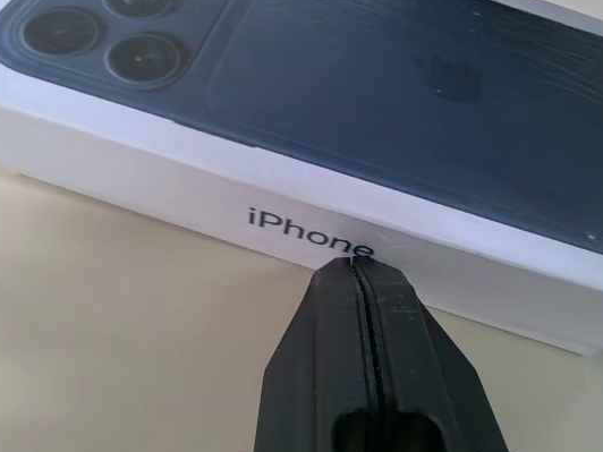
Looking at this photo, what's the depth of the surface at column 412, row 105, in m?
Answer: 0.095
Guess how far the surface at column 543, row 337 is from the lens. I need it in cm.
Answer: 10.6
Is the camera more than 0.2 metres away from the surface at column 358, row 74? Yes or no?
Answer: no
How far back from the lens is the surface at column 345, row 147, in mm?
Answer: 87
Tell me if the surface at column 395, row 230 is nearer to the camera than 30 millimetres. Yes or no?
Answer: no
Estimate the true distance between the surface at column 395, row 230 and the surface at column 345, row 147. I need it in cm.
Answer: 1.9
